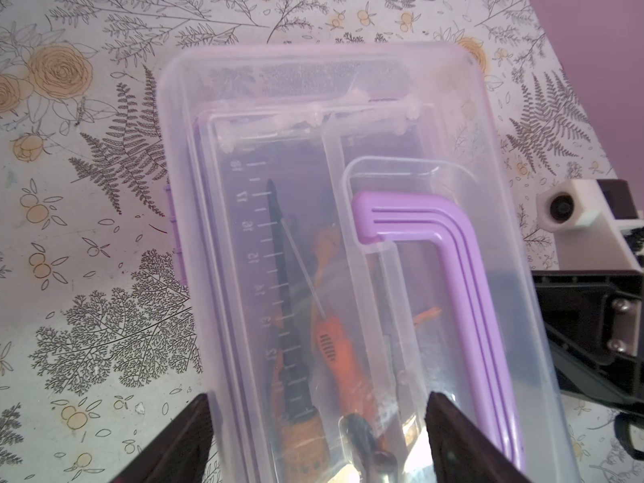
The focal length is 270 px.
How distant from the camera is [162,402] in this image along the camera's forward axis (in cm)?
18.7

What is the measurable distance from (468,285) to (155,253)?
20.4cm

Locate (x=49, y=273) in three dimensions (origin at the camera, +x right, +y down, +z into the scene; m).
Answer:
(-0.186, 0.020, 0.183)

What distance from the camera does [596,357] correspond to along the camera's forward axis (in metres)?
0.140

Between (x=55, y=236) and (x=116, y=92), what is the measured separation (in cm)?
10.9

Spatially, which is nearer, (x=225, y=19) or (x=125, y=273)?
(x=125, y=273)

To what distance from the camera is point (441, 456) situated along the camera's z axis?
80mm

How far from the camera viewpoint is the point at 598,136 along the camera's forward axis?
32.9 centimetres

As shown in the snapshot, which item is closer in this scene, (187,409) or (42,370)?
(187,409)

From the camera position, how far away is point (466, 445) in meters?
0.067

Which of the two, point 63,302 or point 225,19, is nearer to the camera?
point 63,302

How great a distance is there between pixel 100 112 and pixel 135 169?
4.6cm

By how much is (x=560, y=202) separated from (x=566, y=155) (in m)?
0.162

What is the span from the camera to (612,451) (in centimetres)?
27.1

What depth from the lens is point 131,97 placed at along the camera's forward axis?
211 mm

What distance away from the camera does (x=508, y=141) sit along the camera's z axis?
0.292m

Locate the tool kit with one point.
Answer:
(323, 83)

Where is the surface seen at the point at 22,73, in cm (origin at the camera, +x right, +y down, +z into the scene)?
(-21.2, -11.2, 19.6)
